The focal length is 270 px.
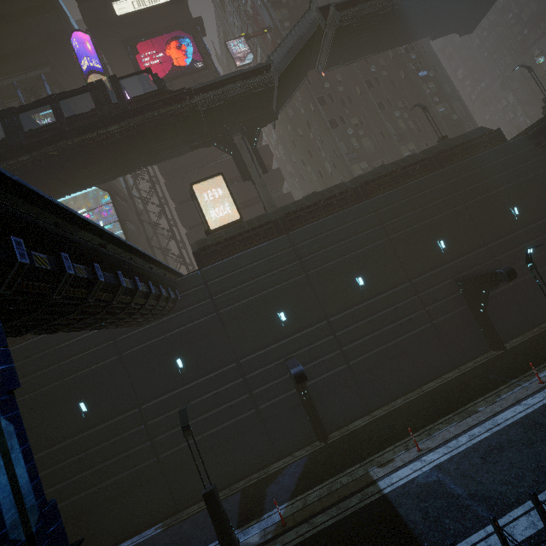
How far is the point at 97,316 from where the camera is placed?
8984 mm

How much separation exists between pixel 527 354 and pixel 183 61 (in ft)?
126

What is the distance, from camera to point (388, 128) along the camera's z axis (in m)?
29.9

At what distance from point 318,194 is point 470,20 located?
26.3 metres

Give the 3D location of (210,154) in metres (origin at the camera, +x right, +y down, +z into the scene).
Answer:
(-6.92, -13.05, 30.14)

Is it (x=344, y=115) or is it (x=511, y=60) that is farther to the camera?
(x=511, y=60)

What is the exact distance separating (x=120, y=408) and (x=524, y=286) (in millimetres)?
26074

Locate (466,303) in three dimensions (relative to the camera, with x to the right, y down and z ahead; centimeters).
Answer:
(1235, 194, 1745)

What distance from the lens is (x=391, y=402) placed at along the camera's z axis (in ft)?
53.6

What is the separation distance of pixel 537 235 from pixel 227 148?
76.3 feet

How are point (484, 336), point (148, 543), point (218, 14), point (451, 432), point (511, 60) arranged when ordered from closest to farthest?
point (451, 432) < point (148, 543) < point (484, 336) < point (218, 14) < point (511, 60)

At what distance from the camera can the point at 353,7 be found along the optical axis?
21531 mm

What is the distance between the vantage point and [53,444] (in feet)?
49.8

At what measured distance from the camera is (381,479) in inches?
430

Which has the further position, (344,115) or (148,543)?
(344,115)

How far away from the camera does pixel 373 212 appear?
1825 cm

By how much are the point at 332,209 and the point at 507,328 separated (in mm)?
13603

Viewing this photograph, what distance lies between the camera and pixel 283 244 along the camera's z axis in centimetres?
1733

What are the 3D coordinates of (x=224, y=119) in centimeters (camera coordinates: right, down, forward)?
(-384, -1226, 2173)

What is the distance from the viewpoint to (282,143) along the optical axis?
40.8m

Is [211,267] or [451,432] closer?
[451,432]

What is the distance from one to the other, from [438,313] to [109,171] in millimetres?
26218

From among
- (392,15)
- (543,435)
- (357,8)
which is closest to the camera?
(543,435)
